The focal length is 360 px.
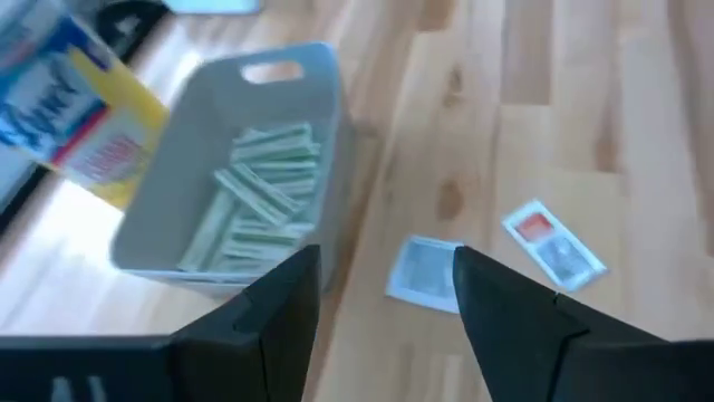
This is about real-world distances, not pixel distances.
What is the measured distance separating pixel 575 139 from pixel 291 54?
236mm

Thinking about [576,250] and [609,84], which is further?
[609,84]

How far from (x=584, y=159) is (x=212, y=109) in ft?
1.037

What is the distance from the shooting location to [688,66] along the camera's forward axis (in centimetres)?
28.2

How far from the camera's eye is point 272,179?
0.327m

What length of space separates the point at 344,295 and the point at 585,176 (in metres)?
0.195

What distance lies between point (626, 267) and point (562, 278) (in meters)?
0.038

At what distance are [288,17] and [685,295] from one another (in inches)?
19.06

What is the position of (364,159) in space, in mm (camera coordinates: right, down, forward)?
(4, -39, 321)

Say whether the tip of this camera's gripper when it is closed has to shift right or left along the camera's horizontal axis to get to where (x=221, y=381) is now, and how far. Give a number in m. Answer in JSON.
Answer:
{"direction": "left", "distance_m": 0.027}

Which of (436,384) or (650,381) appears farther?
(436,384)

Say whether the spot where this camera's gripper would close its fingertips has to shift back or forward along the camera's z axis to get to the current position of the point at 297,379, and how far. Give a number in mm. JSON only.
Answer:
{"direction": "back", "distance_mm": 30}

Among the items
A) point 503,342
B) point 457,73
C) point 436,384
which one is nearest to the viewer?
point 503,342

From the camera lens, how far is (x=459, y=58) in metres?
0.352

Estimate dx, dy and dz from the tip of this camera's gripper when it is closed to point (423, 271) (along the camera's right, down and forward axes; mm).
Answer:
(35, 30, 148)

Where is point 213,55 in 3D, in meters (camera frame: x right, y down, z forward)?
(-0.190, -0.193, 0.469)

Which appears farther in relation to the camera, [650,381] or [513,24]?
[513,24]

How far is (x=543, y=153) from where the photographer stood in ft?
0.913

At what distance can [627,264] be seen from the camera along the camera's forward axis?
0.226 metres

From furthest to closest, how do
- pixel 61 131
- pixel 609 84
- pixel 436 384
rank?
pixel 609 84 → pixel 61 131 → pixel 436 384

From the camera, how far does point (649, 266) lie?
0.728 feet

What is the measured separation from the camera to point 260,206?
0.993 feet

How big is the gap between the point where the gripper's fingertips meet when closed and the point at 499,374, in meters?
0.041

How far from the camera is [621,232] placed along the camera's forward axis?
9.27 inches

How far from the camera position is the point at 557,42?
329mm

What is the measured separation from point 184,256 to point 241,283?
100mm

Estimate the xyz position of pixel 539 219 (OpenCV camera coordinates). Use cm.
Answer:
(12.7, 1.1, 25.4)
